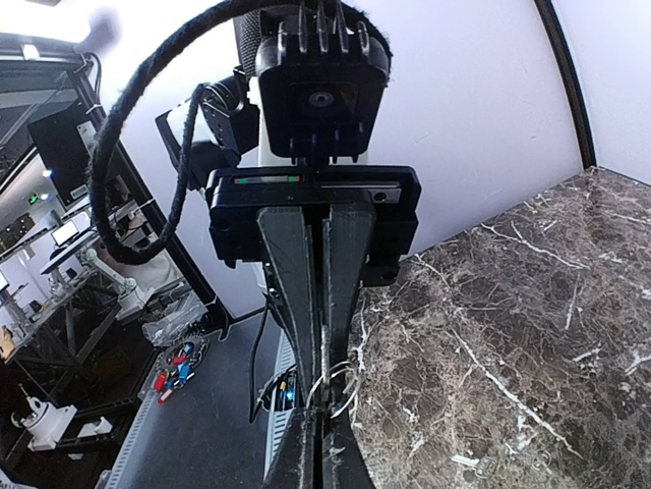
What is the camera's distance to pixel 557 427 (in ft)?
0.900

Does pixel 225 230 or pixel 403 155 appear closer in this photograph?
pixel 225 230

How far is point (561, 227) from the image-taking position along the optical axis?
54.2 centimetres

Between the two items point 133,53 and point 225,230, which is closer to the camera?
point 225,230

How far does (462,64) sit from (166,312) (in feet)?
3.925

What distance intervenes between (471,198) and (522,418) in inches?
20.91

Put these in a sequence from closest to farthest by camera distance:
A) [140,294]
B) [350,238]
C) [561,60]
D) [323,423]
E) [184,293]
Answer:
[323,423]
[350,238]
[561,60]
[184,293]
[140,294]

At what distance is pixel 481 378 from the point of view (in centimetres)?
38.9

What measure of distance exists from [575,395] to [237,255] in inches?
15.20

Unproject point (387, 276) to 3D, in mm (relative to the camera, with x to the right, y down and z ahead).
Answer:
(40, 17, 191)

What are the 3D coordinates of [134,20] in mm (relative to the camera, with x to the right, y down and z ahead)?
(-386, -478, 569)

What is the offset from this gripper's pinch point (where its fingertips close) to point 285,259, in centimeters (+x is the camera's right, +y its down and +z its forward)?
(-1.2, -4.6, 4.1)

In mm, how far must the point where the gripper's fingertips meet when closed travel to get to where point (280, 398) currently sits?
484

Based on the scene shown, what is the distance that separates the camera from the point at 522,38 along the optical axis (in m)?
0.598

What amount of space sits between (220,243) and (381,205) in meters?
0.082

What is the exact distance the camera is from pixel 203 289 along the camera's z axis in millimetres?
803

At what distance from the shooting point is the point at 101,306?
3436mm

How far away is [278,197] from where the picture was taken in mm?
147

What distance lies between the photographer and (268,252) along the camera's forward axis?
0.138m

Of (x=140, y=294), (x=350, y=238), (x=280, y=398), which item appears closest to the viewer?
(x=350, y=238)

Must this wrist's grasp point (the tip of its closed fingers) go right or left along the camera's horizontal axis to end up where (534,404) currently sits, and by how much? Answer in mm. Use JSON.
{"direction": "right", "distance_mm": 248}

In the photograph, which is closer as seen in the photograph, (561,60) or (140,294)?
(561,60)

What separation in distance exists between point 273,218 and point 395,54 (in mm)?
636

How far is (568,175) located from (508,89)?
282 mm

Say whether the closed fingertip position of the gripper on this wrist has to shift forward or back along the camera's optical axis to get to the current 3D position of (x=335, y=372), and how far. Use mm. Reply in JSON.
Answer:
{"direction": "forward", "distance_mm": 27}

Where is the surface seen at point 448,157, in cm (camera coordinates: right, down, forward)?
(28.6, -18.9, 70.0)

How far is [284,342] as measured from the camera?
2.198ft
